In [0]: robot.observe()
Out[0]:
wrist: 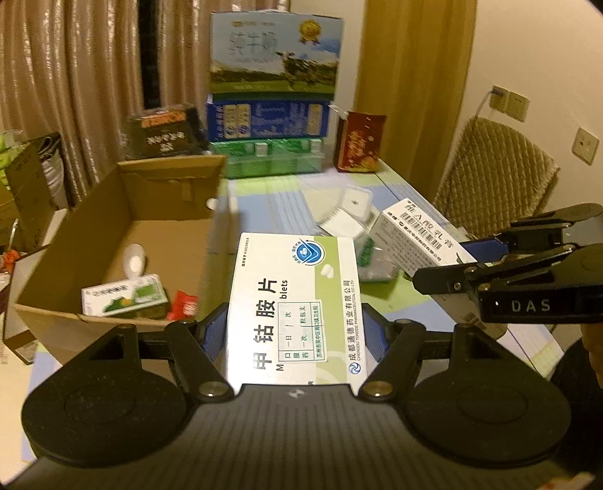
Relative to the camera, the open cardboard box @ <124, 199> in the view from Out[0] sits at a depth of forty-six centimetres.
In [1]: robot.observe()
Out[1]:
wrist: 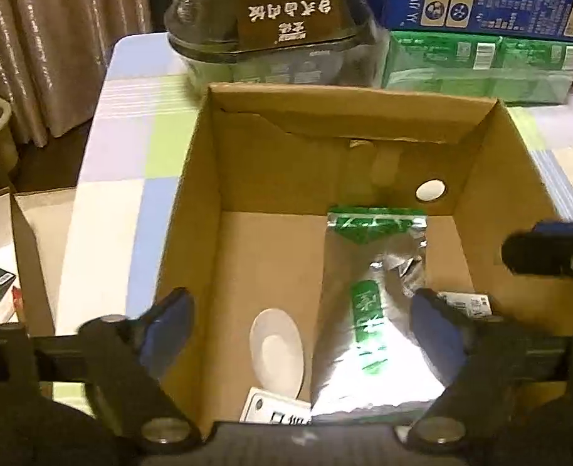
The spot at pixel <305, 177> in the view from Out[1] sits thirty-six centimetres from the camera.
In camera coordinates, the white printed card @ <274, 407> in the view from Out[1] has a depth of twenty-six centimetres.
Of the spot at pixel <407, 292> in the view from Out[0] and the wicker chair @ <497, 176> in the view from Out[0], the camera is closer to the spot at pixel <407, 292> in the view from Out[0].
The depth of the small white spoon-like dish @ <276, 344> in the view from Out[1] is thirty-one centimetres.
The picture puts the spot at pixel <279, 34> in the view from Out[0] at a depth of forty-six centimetres.
